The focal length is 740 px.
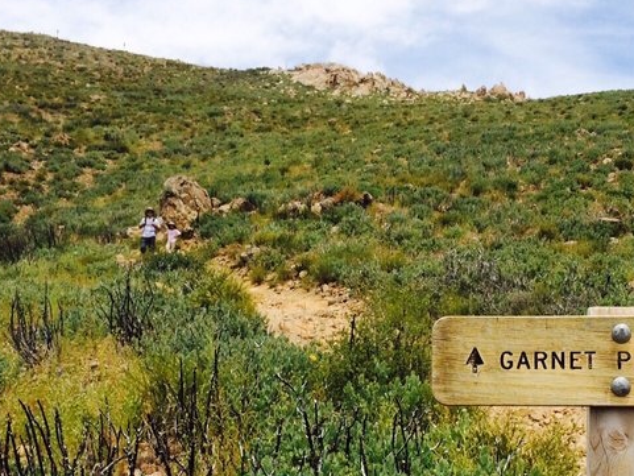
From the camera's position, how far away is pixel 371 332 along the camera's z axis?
22.6 ft

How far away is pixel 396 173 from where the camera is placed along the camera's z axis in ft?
69.8

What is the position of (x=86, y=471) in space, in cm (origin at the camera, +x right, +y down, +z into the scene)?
(-100, 103, 336)

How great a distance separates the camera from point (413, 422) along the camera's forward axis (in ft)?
15.0

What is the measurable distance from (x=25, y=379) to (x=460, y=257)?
663cm

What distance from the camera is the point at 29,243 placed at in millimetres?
17087

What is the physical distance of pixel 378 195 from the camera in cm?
1787

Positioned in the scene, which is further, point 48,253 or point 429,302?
point 48,253

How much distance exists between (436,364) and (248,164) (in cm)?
2416

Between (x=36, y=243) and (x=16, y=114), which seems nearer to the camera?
(x=36, y=243)

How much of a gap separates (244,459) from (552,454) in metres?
2.16

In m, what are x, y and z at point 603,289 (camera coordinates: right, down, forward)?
(3.74, 0.66, 9.24)

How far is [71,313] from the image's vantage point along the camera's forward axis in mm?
8500

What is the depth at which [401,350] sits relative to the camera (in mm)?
6441

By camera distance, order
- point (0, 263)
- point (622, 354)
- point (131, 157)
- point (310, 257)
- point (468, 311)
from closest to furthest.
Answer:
point (622, 354) < point (468, 311) < point (310, 257) < point (0, 263) < point (131, 157)

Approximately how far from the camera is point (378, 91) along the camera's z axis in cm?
5236

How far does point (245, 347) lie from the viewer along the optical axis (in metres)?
6.58

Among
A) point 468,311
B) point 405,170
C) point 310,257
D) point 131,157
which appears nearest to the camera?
point 468,311

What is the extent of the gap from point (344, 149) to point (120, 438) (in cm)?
2378

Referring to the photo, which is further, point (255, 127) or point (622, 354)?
point (255, 127)

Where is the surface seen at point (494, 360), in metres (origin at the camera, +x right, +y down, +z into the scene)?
(0.53, 0.36, 2.13)

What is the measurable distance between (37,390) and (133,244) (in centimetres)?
1099

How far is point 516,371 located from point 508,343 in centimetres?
8
